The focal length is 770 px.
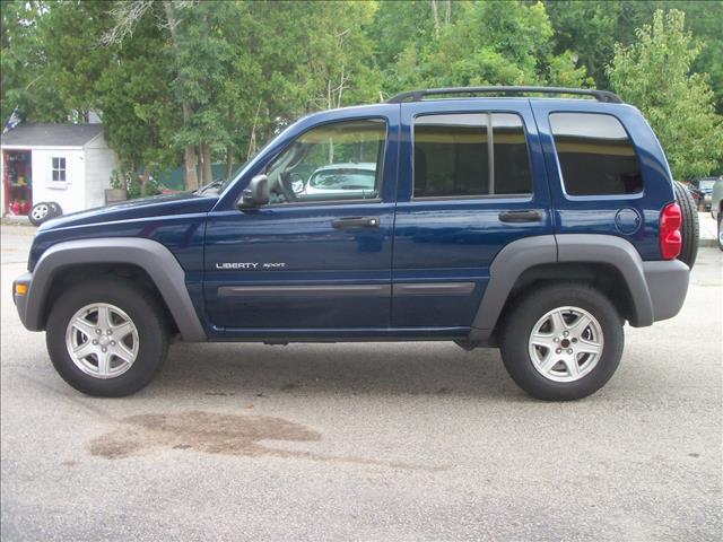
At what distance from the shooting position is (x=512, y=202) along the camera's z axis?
500 centimetres

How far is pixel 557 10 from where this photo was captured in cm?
2002

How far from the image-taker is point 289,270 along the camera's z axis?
198 inches

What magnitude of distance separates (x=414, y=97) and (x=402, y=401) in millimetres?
2097

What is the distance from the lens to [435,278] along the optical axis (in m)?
5.00

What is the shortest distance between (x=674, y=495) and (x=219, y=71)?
1952 cm

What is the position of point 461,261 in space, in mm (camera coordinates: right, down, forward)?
(647, -62, 4977)

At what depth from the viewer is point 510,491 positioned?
3.89 metres

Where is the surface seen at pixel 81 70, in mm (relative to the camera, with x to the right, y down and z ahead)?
(-8299, -5952, 22812)

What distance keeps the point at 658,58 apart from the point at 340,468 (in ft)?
41.3

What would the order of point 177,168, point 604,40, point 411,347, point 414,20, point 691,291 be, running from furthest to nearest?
point 414,20
point 177,168
point 604,40
point 691,291
point 411,347

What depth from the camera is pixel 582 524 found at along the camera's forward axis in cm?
354

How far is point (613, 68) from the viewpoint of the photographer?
43.9 ft

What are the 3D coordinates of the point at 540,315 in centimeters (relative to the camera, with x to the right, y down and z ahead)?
(118, 29, 507)

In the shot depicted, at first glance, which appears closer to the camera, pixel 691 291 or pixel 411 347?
pixel 411 347

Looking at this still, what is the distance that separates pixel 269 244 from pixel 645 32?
11710 millimetres

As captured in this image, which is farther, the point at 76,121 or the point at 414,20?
the point at 414,20

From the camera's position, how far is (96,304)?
5234mm

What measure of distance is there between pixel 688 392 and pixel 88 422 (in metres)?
4.09

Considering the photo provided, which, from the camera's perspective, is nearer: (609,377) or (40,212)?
(609,377)

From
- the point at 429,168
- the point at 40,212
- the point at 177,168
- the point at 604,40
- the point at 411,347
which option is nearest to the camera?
the point at 429,168

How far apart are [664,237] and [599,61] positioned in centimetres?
1033

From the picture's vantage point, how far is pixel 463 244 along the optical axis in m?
4.96
